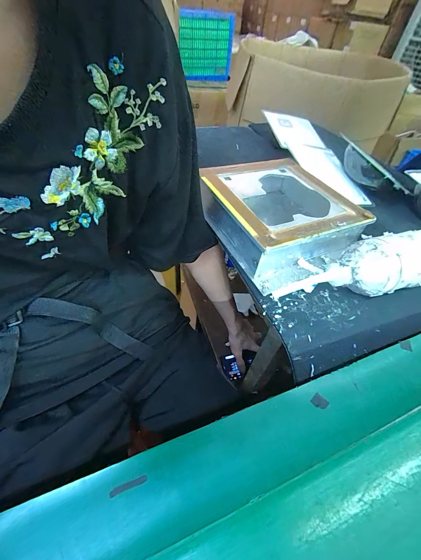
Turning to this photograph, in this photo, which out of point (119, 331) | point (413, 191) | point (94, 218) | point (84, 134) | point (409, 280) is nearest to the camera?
point (84, 134)

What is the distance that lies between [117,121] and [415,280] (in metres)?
0.38

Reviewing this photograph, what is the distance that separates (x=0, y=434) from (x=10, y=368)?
0.07 m

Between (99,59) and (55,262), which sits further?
(55,262)

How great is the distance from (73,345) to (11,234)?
0.576ft

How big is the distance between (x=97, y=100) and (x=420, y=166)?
68.0cm

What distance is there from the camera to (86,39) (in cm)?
17.0

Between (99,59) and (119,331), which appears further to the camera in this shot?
(119,331)

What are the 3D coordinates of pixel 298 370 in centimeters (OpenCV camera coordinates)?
(9.8, 10.1, 27.1)

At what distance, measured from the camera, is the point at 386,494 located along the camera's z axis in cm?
18.1

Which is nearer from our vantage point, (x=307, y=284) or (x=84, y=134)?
(x=84, y=134)

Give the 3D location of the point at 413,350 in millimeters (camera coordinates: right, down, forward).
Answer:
(216, 76, 259)

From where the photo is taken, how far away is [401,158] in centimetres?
160.8

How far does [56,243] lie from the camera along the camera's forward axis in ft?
0.86

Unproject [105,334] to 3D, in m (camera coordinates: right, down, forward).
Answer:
(-0.154, 0.080, 0.357)

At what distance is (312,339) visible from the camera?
0.921 ft

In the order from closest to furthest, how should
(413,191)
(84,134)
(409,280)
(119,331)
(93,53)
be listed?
(93,53)
(84,134)
(409,280)
(119,331)
(413,191)

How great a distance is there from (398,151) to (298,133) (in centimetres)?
147.1

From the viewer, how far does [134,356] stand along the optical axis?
14.70 inches

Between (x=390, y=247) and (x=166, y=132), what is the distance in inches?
11.21

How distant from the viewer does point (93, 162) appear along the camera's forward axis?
0.23 metres

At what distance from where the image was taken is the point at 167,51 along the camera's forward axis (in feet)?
0.66

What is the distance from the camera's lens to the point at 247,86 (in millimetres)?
819
